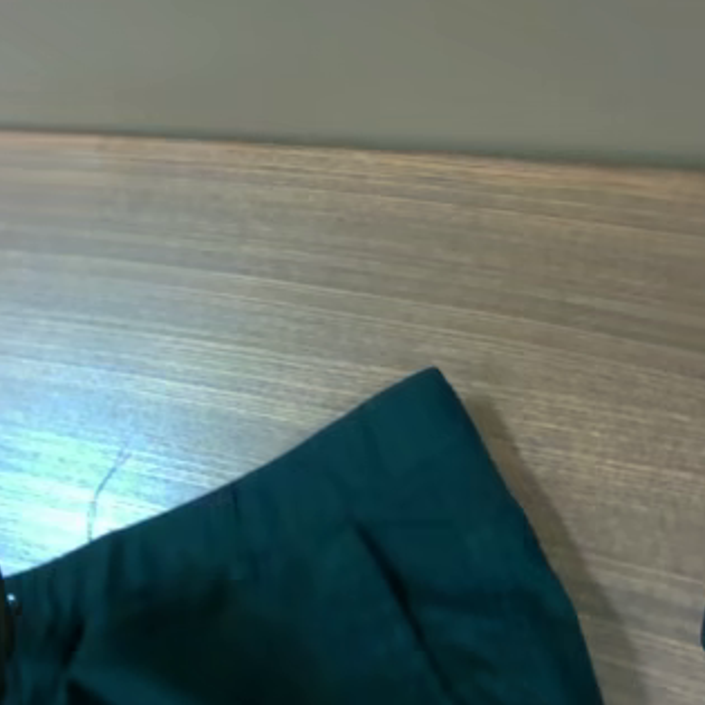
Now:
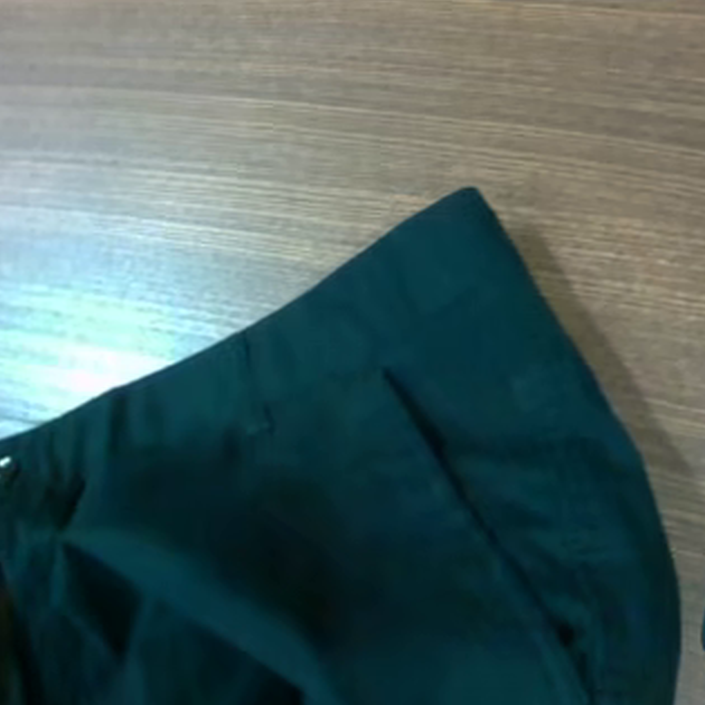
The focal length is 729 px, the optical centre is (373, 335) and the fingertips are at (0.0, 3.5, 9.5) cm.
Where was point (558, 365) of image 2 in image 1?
[505, 523]
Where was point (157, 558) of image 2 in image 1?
[149, 695]
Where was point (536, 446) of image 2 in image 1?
[485, 596]
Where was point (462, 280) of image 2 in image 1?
[426, 446]
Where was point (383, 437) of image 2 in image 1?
[354, 585]
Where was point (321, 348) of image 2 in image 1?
[301, 502]
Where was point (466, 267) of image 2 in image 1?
[430, 434]
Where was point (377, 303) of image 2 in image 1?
[353, 463]
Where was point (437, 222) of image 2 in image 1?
[407, 395]
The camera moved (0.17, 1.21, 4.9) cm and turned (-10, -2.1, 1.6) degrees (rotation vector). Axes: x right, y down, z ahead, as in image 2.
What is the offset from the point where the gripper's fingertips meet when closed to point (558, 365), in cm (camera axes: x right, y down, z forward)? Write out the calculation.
In image 1: (505, 523)
Lens distortion: small
Without the rotation = (505, 523) rotated by (10, 2.1, -1.6) degrees = (532, 389)
Shift in x = 532 - 558 = -26 px
Pixels from centre = 532 - 373 = 159 px
Depth = (focal length × move right - pixels from centre × move ahead) / shift = (729 × 0.17 - 159 × 4.9) / (-26) = (123.93 - 779.1) / (-26) = -655.17 / (-26) = 25.2 cm
Right of the camera = (x - centre x) × depth / focal length = (558 - 373) × 25.2 / 729 = 6.4 cm
Down from the camera = (y - centre y) × depth / focal length = (365 - 335) × 25.2 / 729 = 1.0 cm
From the fingertips = (right, down, depth) - fingertips = (6.4, 1.0, 25.2) - (0.0, 3.5, 9.5) = (6.4, -2.5, 15.7) cm
Between the fingers? no
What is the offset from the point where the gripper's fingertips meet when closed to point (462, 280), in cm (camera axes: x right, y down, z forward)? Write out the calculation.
In image 1: (426, 446)
Lens distortion: small
Without the rotation = (426, 446) rotated by (10, 2.1, -1.6) degrees = (454, 316)
Shift in y = 316 - 280 = 36 px
Pixels from centre = 316 - 335 = -19 px
Depth = (focal length × move down - pixels from centre × move ahead) / shift = (729 × 1.21 - (-19) × 4.9) / 36 = (882.09 - (-93.1)) / 36 = 975.19 / 36 = 27.1 cm
Right of the camera = (x - centre x) × depth / focal length = (462 - 373) × 27.1 / 729 = 3.3 cm
Down from the camera = (y - centre y) × depth / focal length = (280 - 335) × 27.1 / 729 = -2.0 cm
From the fingertips = (right, down, depth) - fingertips = (3.3, -2.0, 27.1) - (0.0, 3.5, 9.5) = (3.3, -5.5, 17.6) cm
Between the fingers? no
